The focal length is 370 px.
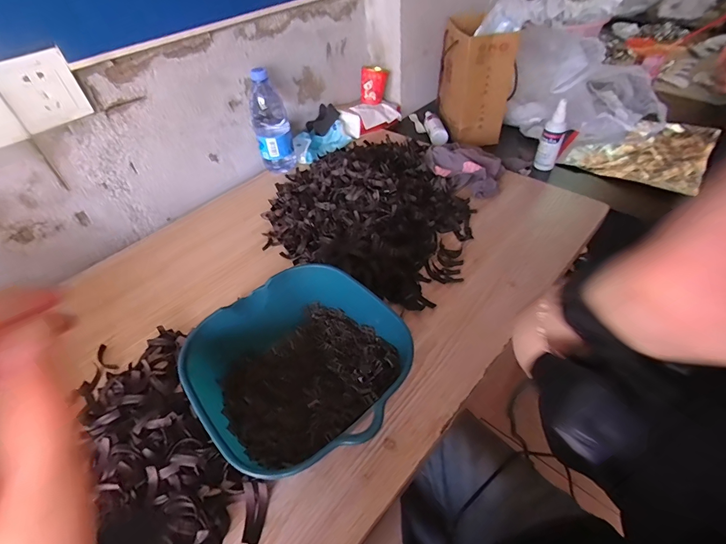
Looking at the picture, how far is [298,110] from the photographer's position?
0.83 metres

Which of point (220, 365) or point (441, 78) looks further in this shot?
point (441, 78)

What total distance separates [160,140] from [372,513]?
649 mm

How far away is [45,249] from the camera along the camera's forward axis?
23.28 inches

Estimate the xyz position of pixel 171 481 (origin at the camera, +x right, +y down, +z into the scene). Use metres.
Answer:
(-0.189, 0.208, 0.369)

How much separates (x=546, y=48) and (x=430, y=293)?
0.70 m

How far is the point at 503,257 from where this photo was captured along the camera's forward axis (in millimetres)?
579

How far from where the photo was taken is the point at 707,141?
2.582 feet

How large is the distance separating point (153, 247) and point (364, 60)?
0.65 m

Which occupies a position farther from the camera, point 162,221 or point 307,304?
point 162,221

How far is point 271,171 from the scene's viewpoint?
0.79 m

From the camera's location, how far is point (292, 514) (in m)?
0.35

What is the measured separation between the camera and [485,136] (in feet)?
2.72

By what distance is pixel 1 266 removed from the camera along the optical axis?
1.825 ft

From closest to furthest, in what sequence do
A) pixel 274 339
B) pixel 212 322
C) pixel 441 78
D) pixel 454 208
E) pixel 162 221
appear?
pixel 212 322 < pixel 274 339 < pixel 454 208 < pixel 162 221 < pixel 441 78

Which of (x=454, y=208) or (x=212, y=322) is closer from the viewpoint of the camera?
(x=212, y=322)

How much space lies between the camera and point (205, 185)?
2.436 ft

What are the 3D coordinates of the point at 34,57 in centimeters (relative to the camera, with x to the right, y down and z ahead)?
(-42.4, -27.7, 48.8)

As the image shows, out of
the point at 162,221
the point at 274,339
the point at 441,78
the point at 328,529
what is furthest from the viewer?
the point at 441,78

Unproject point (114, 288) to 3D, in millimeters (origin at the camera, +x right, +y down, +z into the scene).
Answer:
(-399, 26, 602)

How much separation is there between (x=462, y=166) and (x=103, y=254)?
65.7 centimetres

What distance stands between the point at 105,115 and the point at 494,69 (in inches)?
27.03

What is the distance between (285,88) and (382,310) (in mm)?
591
